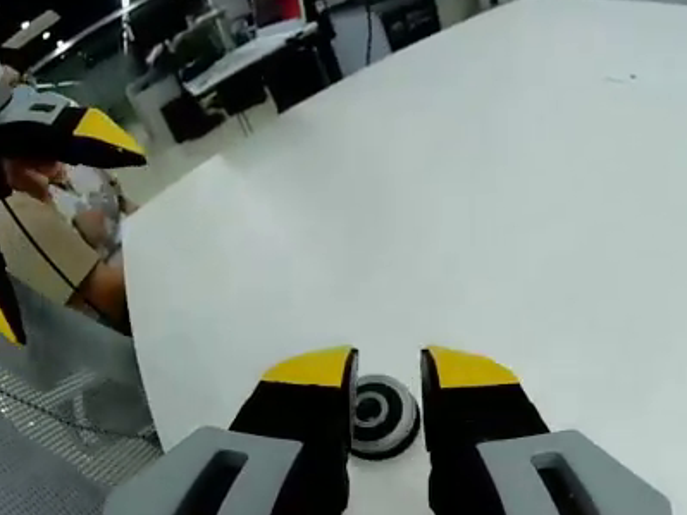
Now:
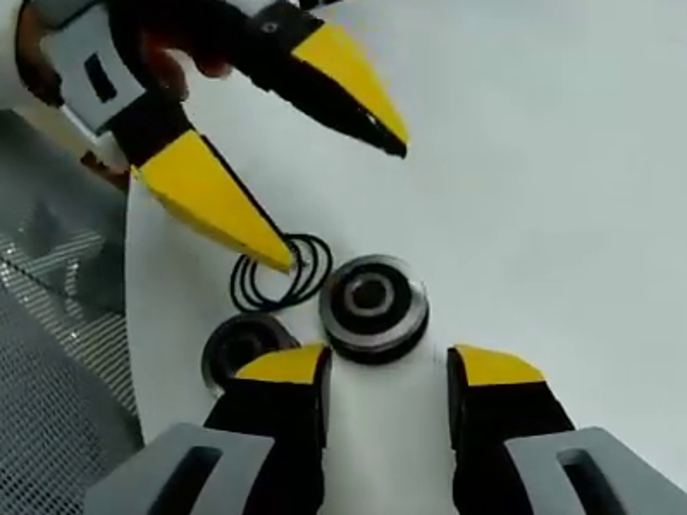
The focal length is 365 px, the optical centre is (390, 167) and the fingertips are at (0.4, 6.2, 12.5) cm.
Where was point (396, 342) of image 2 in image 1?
[394, 443]
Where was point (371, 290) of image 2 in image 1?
[369, 405]
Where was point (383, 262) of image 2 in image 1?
[374, 382]
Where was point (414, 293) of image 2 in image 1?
[404, 402]
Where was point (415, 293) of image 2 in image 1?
[405, 402]
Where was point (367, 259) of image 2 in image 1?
[361, 381]
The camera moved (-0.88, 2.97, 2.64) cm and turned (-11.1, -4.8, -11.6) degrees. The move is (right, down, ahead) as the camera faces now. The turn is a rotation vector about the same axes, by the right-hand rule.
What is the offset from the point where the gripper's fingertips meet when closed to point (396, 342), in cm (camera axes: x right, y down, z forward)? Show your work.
In image 1: (394, 443)
Lens distortion: too large to triangulate
Depth ≈ 12.1 cm
Right of the camera ≈ 0.2 cm
Down from the camera ≈ 6.3 cm
Offset = (right, down, depth) − fingertips = (0.2, 6.3, 12.1) − (0.4, 6.2, 12.5) = (-0.2, 0.1, -0.4) cm
Between the fingers? yes
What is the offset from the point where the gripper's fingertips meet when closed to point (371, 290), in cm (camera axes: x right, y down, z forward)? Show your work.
In image 1: (369, 405)
Lens distortion: too large to triangulate
Depth ≈ 13.4 cm
Right of the camera ≈ -0.8 cm
Down from the camera ≈ 4.7 cm
Offset = (right, down, depth) − fingertips = (-0.8, 4.7, 13.4) − (0.4, 6.2, 12.5) = (-1.2, -1.5, 0.9) cm
Between the fingers? maybe
